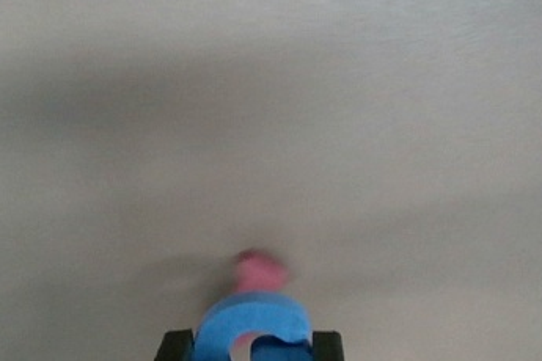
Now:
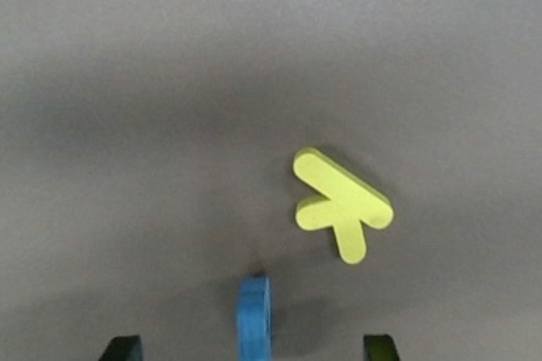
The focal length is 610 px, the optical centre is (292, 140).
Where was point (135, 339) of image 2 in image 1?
on the gripper
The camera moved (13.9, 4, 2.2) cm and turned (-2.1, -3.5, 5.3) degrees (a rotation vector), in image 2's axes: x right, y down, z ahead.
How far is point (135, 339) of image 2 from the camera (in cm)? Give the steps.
Same point in image 1: it moves with the camera, so can't triangulate
Depth ~ 15.2 cm
